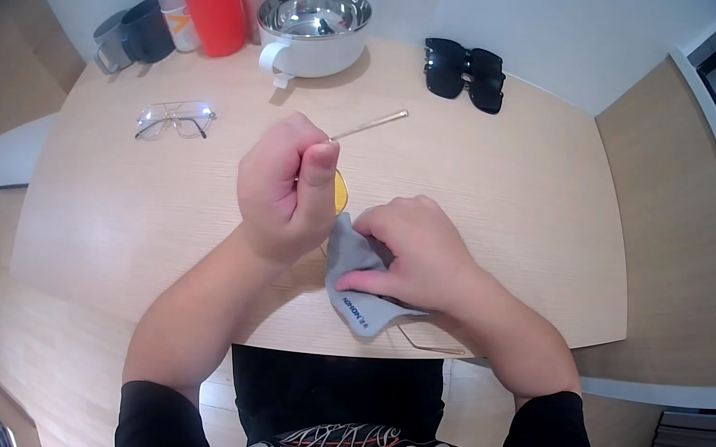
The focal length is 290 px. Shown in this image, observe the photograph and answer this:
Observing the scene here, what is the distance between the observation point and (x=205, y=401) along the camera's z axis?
0.858 metres

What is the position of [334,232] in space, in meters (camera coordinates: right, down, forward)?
(-0.021, 0.008, 0.258)

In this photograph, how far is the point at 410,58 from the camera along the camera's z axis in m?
0.434

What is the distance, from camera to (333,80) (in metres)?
0.397

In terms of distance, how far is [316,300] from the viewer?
0.309 meters

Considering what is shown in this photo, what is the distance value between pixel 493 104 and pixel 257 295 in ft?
1.476

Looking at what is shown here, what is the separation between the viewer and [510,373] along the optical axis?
25.8 cm

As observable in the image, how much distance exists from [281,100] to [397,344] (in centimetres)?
35.1

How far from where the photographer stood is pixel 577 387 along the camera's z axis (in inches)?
9.58

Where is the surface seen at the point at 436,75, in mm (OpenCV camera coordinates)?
(124, -240, 418)

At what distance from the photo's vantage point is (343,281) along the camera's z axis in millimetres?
276

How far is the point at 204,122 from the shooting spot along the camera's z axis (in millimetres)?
344

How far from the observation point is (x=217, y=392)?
88.4 cm

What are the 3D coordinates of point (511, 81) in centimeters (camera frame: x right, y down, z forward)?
(27.5, -26.5, 43.6)
